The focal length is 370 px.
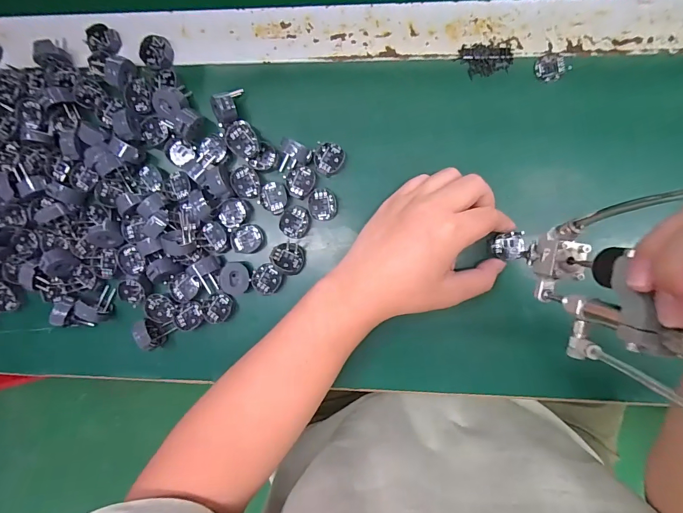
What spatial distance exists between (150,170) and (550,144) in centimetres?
36.1

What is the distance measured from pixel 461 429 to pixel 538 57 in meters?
0.350

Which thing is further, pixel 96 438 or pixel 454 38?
pixel 96 438

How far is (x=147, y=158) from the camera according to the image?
34.4 cm

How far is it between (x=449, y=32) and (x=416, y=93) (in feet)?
0.194

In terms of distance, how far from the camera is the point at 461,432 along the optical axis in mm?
367

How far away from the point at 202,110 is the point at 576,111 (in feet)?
1.091

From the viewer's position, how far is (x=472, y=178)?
28.4cm

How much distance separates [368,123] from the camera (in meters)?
0.333

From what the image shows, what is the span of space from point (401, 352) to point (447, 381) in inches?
2.04

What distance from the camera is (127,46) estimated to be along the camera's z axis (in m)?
0.342

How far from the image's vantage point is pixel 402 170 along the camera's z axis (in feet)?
1.114

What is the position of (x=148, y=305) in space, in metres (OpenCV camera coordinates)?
(-0.178, 0.045, 0.344)

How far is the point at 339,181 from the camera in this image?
0.338 m

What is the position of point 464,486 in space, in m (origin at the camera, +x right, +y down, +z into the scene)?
(0.099, 0.184, 0.299)

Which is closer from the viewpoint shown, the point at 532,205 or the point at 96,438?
the point at 532,205

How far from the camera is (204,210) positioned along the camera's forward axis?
334 millimetres

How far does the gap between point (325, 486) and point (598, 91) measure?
0.398 meters

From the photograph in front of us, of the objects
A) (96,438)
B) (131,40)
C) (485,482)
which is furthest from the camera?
(96,438)

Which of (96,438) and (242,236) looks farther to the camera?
(96,438)

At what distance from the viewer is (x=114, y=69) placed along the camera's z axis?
1.069ft

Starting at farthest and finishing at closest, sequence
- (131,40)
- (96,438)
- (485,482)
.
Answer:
(96,438), (131,40), (485,482)

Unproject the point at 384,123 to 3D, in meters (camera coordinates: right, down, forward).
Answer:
(0.038, -0.119, 0.333)
